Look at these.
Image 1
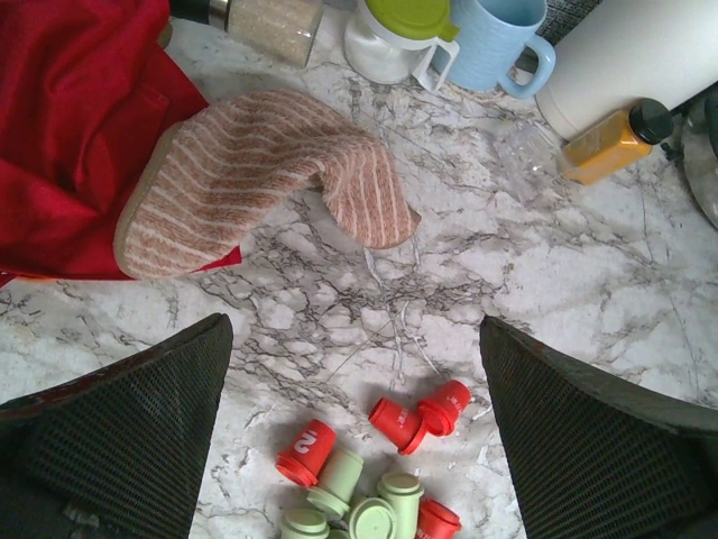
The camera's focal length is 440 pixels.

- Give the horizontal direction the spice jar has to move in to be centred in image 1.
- Left
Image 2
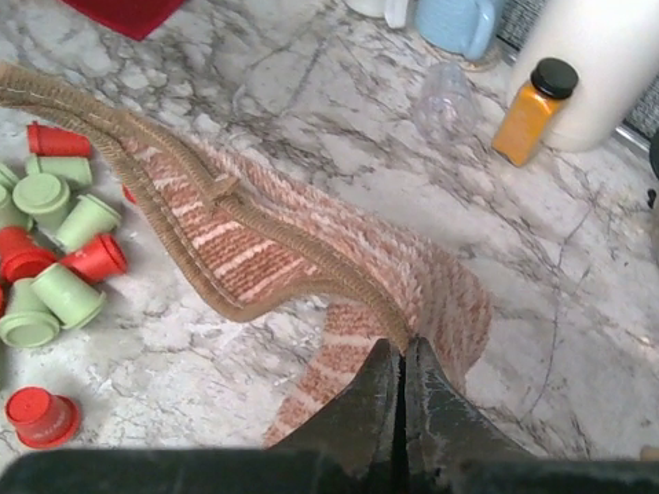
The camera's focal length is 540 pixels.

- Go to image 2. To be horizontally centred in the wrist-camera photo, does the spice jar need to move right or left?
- Left
